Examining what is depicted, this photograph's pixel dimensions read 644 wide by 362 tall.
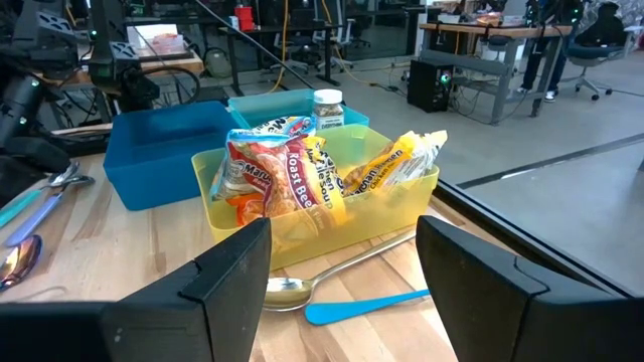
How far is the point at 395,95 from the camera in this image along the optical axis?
3.910 metres

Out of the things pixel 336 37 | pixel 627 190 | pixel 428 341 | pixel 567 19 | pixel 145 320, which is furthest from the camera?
pixel 336 37

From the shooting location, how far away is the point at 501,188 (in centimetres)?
201.3

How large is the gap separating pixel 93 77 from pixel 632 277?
6.424 ft

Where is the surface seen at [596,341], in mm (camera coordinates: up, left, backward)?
(-23, -39, -46)

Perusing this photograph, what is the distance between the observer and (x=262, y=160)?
305 millimetres

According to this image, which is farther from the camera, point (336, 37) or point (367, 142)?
point (336, 37)

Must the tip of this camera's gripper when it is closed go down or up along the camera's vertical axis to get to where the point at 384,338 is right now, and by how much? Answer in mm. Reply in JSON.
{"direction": "down", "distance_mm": 108}

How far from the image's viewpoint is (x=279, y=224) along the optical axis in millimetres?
293

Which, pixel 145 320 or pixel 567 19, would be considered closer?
pixel 145 320

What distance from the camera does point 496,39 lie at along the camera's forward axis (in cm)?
295.9

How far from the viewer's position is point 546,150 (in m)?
2.482

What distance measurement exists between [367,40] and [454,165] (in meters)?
3.545

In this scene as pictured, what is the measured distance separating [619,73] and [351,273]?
218.72 inches

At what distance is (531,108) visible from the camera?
127.86 inches

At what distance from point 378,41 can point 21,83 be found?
536.8 centimetres

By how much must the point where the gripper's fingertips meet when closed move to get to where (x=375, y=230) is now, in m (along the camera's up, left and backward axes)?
(-0.038, -0.050, -0.250)

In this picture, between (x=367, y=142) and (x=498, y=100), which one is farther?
(x=498, y=100)

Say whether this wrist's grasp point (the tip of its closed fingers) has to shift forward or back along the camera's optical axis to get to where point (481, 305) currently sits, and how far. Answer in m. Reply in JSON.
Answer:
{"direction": "back", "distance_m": 0.037}

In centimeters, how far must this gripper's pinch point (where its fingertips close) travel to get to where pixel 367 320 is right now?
19.5

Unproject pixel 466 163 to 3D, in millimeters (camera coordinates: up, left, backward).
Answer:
(113, -1035, -2315)

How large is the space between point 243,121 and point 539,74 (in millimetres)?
3822

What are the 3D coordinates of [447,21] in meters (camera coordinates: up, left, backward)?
(1.607, -1.293, -3.312)

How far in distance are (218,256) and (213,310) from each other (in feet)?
0.056

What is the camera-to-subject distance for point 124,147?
51.9 centimetres

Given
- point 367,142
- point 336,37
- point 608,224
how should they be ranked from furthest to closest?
1. point 336,37
2. point 608,224
3. point 367,142

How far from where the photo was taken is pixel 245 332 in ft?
0.261
